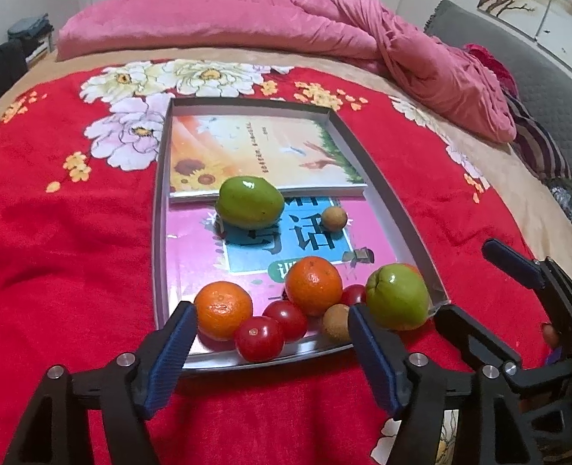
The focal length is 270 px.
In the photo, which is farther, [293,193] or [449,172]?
[449,172]

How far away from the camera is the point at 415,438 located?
0.045 m

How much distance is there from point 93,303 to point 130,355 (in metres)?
0.122

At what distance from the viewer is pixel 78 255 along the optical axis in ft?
0.561

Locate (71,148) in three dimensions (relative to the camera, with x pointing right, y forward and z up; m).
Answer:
(-0.240, 0.215, 0.097)

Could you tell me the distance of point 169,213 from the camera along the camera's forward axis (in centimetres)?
21.2

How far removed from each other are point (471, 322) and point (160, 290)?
180mm

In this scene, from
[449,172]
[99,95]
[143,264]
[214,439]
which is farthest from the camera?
[449,172]

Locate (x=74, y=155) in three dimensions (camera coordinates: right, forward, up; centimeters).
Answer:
(-22.6, 21.0, 8.5)

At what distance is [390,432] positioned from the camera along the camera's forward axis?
15.0 centimetres

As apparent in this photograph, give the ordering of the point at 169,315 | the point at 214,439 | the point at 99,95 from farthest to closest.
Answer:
the point at 99,95, the point at 169,315, the point at 214,439

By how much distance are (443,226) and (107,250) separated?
367 millimetres

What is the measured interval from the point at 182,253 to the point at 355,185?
0.613 ft

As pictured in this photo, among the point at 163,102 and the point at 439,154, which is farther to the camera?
the point at 439,154

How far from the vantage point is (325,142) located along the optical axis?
1.065 ft

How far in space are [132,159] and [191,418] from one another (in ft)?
0.788

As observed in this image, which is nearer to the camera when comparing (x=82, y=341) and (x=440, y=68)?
(x=82, y=341)

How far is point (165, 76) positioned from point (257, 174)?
27.3cm

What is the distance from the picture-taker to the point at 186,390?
0.454ft

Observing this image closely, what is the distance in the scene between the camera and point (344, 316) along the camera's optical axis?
159 millimetres

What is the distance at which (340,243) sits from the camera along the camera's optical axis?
9.42 inches

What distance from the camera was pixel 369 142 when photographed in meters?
0.357

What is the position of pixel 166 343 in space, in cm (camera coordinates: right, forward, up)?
(-4.3, 8.2, -4.0)
